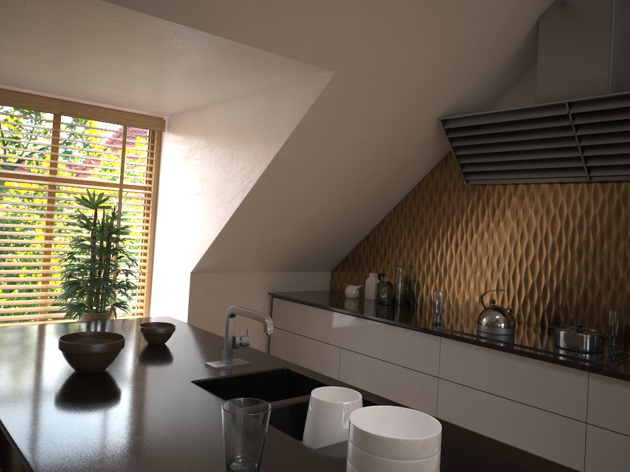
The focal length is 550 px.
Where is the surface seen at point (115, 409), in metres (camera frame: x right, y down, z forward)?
(-0.54, 0.53, 1.46)

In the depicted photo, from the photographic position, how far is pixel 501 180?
10.7 ft

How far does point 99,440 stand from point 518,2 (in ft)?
8.64

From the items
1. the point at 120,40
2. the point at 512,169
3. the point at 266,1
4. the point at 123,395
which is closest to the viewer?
the point at 123,395

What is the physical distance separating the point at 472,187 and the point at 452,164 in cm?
22

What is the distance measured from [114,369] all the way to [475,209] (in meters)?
2.39

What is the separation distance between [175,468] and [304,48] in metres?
1.84

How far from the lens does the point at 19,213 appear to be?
3.58m

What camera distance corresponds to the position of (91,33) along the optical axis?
2285mm

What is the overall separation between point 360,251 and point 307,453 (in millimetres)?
2986

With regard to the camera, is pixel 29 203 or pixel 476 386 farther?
pixel 29 203

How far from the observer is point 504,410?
8.41 feet

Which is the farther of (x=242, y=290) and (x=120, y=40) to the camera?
(x=242, y=290)

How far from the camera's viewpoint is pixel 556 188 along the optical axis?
305cm

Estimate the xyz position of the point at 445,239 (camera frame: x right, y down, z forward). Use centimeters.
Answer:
(86, 18, 360)

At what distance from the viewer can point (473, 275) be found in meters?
3.43

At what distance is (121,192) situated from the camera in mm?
3881

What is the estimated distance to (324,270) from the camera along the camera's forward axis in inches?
172

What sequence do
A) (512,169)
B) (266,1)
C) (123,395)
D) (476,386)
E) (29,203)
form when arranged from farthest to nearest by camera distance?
(29,203) > (512,169) > (476,386) > (266,1) > (123,395)

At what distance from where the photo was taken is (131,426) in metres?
1.35

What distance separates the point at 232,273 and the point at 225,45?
1913mm

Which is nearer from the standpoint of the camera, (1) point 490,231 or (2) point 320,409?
(2) point 320,409

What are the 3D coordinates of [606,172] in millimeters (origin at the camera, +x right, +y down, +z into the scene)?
(1486, -207, 2781)
